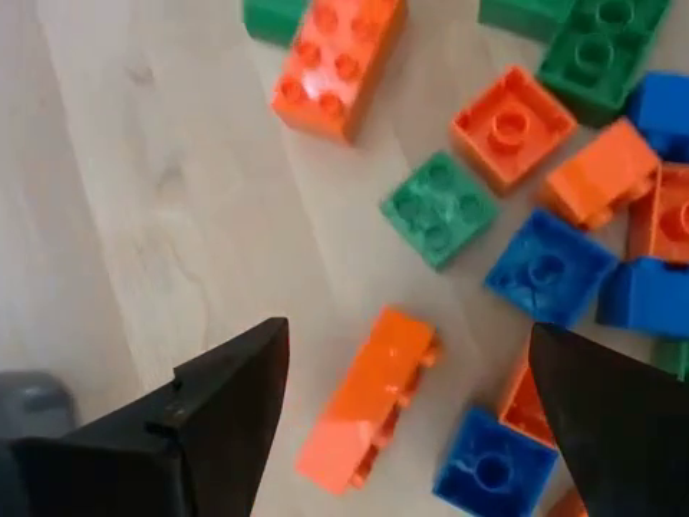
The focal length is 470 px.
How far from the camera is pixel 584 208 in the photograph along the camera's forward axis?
0.468ft

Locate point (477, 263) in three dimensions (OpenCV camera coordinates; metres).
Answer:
(0.052, 0.002, 0.178)

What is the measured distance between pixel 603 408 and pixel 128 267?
19.7 centimetres

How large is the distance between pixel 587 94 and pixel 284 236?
4.97 inches

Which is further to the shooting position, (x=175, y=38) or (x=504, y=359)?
(x=175, y=38)

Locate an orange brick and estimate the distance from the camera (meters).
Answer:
[368,398], 0.152 meters

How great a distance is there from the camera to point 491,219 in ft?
0.537

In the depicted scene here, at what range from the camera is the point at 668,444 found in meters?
0.060

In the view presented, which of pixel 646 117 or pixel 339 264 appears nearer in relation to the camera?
pixel 646 117

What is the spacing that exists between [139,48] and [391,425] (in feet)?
0.658

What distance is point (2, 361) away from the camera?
222mm

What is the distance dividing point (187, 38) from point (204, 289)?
11.5cm

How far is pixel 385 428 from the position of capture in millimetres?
156

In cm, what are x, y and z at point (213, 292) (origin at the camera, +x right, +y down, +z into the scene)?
(-5.6, 1.4, 20.2)

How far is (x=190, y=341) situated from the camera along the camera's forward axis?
7.98 inches

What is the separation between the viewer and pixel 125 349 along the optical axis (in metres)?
0.209

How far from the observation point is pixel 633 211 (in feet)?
0.514

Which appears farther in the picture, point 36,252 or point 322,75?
point 36,252
